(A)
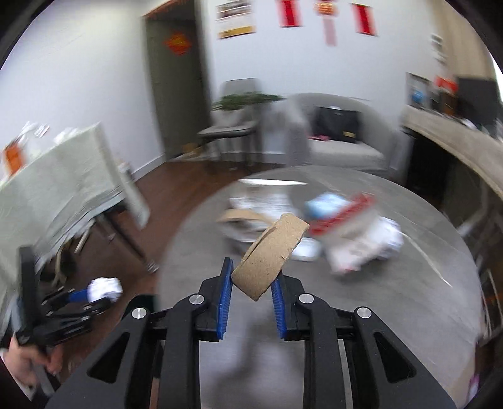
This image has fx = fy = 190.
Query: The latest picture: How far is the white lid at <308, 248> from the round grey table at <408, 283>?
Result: 13.6 cm
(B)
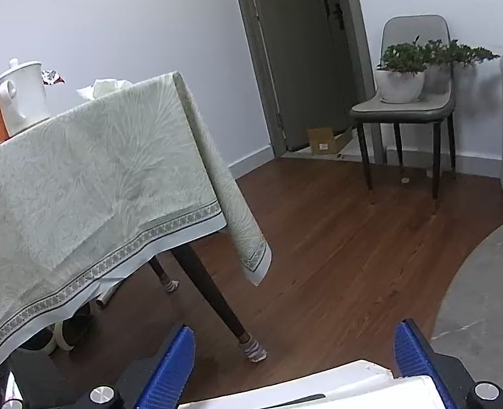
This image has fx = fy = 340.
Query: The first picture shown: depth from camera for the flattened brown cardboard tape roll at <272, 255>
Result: 9.6 cm
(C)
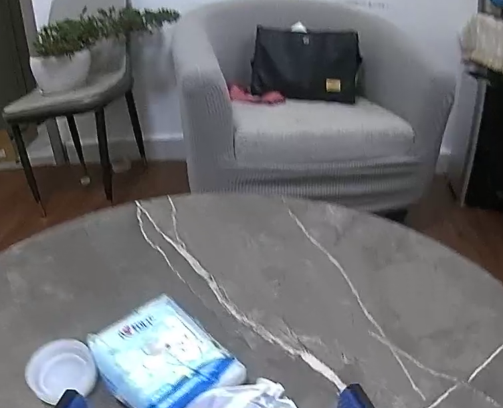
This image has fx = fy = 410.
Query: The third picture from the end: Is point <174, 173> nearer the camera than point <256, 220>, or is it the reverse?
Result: point <256, 220>
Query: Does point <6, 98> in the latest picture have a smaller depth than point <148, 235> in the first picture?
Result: no
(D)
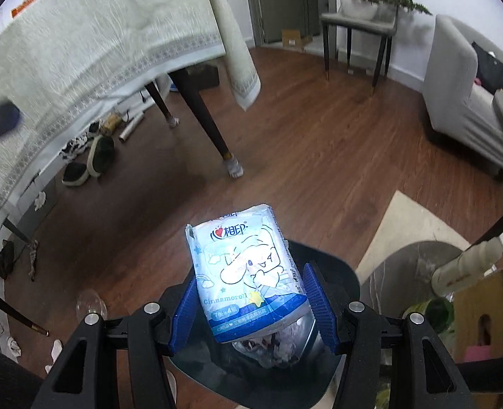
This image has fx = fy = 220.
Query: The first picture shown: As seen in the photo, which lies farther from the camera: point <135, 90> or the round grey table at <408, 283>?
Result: point <135, 90>
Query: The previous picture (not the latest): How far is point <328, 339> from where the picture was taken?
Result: 22.2 cm
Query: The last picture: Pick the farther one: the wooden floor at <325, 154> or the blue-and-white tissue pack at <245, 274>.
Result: the wooden floor
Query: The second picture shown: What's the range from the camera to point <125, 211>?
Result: 52.3 cm
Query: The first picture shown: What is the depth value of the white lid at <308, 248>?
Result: 21.6 cm
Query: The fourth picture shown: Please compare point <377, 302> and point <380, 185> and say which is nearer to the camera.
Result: point <377, 302>
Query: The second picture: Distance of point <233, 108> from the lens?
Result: 220.0 cm
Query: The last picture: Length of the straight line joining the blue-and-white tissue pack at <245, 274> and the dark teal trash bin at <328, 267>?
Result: 21.8 cm
